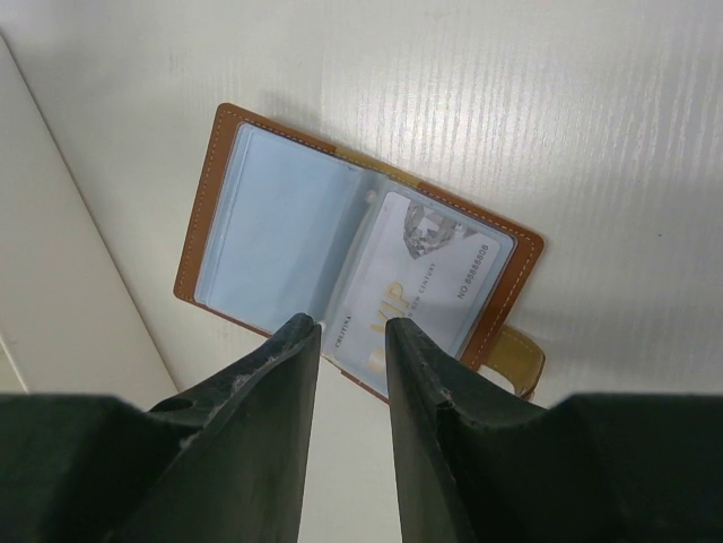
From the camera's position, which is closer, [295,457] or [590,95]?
[295,457]

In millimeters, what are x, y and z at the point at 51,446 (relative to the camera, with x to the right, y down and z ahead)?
(-22, 12, 31)

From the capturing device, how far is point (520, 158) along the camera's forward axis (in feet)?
0.586

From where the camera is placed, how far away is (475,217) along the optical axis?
0.185 metres

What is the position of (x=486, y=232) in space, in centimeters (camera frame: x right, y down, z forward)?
(5.2, -1.5, 18.1)

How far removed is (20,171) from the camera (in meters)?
0.260

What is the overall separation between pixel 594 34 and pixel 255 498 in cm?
18.4

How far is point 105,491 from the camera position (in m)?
0.032

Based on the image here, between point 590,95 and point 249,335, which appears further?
point 249,335

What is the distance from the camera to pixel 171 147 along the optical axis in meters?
0.254

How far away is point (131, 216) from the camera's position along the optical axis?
0.277 m

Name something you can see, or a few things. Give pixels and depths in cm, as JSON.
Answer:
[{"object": "silver credit card", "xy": [424, 284], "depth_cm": 19.6}]

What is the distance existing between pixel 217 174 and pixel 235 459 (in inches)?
7.04

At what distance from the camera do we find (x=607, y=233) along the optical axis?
17.0cm

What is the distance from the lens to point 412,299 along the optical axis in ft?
0.653

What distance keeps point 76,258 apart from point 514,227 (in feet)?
0.800

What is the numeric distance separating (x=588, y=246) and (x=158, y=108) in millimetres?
235

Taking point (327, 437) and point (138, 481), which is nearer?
point (138, 481)
